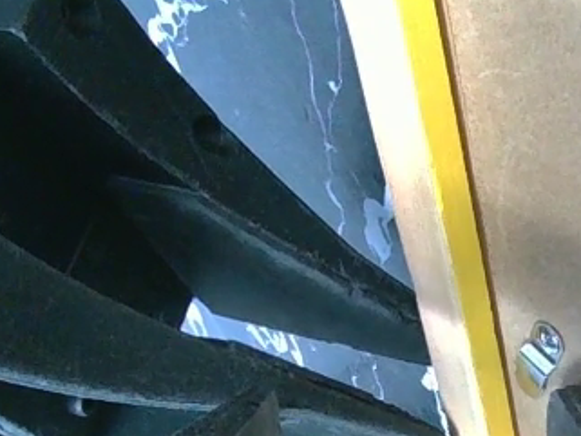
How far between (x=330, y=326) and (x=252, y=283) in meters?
0.021

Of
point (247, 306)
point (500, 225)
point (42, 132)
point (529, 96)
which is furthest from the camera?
point (247, 306)

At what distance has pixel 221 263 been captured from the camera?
180mm

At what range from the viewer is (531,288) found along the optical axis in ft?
0.440

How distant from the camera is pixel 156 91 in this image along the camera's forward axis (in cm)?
15.8

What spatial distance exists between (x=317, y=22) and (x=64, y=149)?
0.059 meters

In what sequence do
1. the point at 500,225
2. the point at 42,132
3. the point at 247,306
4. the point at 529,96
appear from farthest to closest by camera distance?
the point at 247,306 > the point at 42,132 > the point at 500,225 > the point at 529,96

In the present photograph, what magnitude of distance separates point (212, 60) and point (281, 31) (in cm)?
4.7

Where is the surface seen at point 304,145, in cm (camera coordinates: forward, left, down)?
(21.1, -0.5, -1.9)

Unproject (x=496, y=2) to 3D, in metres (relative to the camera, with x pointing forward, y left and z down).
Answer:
(0.110, -0.029, -0.030)

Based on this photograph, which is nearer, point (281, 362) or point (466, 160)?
point (466, 160)

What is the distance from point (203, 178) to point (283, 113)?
0.058 m

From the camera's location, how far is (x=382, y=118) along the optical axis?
5.31 inches

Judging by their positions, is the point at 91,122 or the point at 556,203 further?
the point at 91,122

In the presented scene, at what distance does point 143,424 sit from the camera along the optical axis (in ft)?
0.569

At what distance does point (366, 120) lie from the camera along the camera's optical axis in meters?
0.179

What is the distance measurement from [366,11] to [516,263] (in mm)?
49

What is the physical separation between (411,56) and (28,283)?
0.070m

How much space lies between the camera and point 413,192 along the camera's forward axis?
138mm

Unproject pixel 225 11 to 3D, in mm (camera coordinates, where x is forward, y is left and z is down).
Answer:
(214, 15, -52)

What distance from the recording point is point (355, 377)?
264 millimetres

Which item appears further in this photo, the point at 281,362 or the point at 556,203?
the point at 281,362

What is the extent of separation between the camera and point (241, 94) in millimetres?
231
